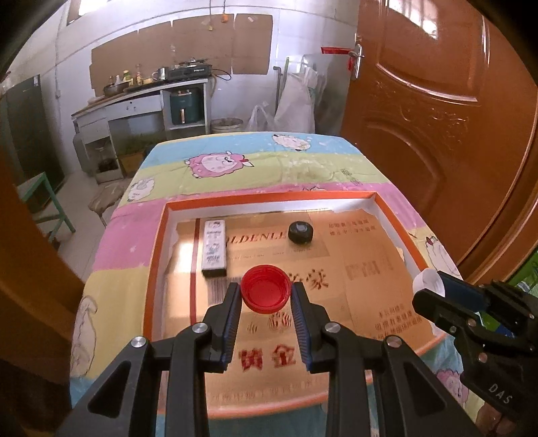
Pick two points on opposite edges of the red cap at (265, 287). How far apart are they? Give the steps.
True size: about 3.1 cm
Edges: (265, 264), (265, 313)
Apparent size = 313 - 264 = 49 px
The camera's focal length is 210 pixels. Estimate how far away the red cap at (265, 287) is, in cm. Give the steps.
Depth = focal length * true size / apparent size = 210 * 3.1 / 49 = 13.3 cm
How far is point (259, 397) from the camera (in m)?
0.130
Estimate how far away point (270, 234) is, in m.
0.249
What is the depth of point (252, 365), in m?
0.149
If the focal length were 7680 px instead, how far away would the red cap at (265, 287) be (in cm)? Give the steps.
Depth = focal length * true size / apparent size = 7680 * 3.1 / 49 = 485.9 cm
